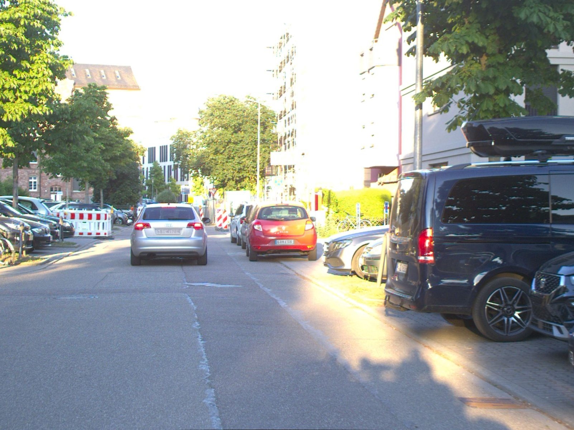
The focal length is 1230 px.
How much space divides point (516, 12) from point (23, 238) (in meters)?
16.4

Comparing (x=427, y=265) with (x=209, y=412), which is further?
(x=427, y=265)

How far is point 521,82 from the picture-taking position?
18.7m

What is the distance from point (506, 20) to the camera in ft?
59.8

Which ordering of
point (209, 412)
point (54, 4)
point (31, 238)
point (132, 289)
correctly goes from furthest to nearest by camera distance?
point (31, 238) → point (54, 4) → point (132, 289) → point (209, 412)

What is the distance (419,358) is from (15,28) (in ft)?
59.8

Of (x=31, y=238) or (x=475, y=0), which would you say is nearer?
(x=475, y=0)

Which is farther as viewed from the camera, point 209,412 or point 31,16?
point 31,16

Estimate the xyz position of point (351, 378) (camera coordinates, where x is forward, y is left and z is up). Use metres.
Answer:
(10.95, -0.58, -1.45)

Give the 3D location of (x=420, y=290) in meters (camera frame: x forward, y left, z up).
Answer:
(13.18, -1.44, -0.81)

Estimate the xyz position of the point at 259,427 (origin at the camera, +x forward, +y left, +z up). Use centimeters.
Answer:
(832, 19, -143)

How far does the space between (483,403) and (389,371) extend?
6.10ft

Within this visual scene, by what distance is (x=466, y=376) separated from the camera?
1144 centimetres

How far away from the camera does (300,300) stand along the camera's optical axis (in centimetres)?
1956

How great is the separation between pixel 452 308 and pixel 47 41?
1857 centimetres

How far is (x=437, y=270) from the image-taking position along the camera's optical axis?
13008 mm

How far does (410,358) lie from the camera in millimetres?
12649

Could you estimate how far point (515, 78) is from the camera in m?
18.7

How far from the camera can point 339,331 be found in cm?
1493

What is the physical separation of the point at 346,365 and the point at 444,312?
5.53 feet

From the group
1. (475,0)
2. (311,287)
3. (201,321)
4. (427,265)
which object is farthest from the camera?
(311,287)

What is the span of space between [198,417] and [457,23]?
13.0m

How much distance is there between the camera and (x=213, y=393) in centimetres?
979
